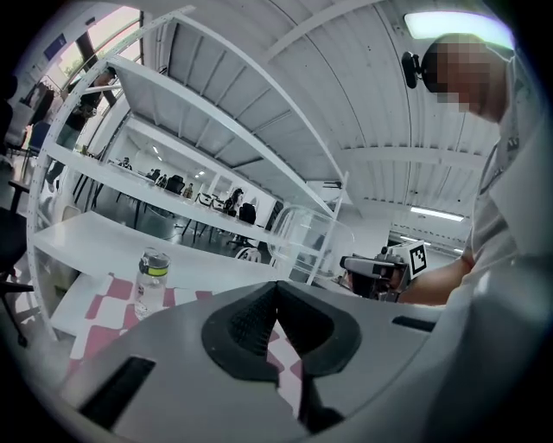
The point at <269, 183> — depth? Around 114.7 cm.
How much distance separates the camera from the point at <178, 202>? Around 43.6 cm.
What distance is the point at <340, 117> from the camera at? Around 148.0 cm.
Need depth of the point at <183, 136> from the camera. Around 75.5 cm.
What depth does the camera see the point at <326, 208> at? Around 115.9 cm.
